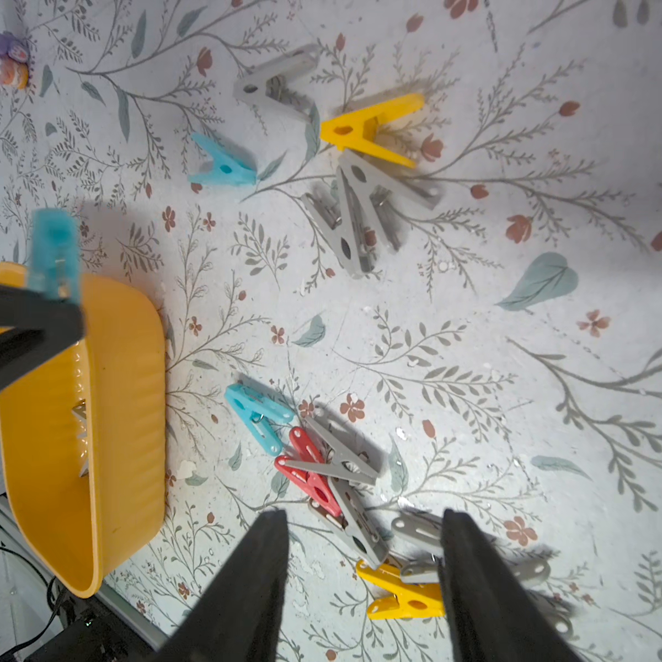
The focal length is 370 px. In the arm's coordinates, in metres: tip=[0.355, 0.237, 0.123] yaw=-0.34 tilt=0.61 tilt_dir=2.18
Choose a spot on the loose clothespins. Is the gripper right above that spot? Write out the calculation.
Loose clothespins: pixel (342, 458)
Going straight down, the gripper lands at: (470, 409)
Offset right in the image ≈ -0.069 m
Offset up in the image ≈ -0.036 m
Image right, in the arm's axes = (cos(yaw), sin(yaw)) = (cos(-0.34), sin(-0.34)) = (0.943, -0.333)
Image up, in the arm's axes = (-sin(yaw), cos(yaw)) = (0.333, 0.943)
Move = offset right · image right + offset up · image up = -0.069 · (0.943, -0.333) + (-0.036) · (0.333, 0.943) = (-0.077, -0.011) m
Target = tip + move = (0.355, 0.237) + (-0.077, -0.011) = (0.278, 0.226) m
Length of the move = √((-0.077)² + (-0.011)²) = 0.078 m
Lined up (within 0.02 m)? 0.078 ≥ 0.02, so no
